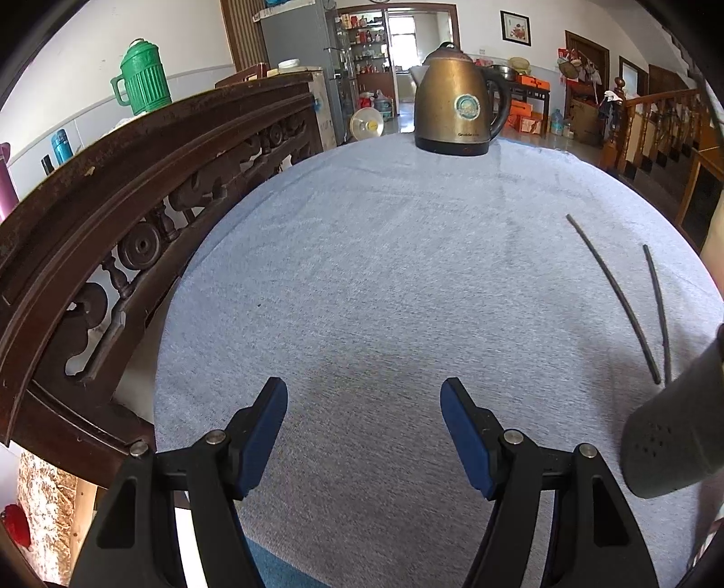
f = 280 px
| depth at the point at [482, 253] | 0.246 m |
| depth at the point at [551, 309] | 0.192 m |
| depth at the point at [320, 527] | 0.117 m |
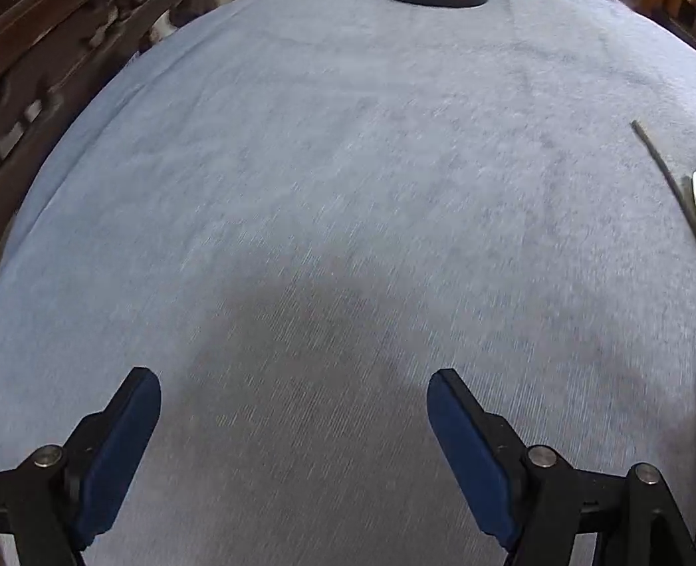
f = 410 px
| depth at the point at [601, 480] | 0.073 m |
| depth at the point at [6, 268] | 0.214 m |
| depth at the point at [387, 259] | 0.204 m |
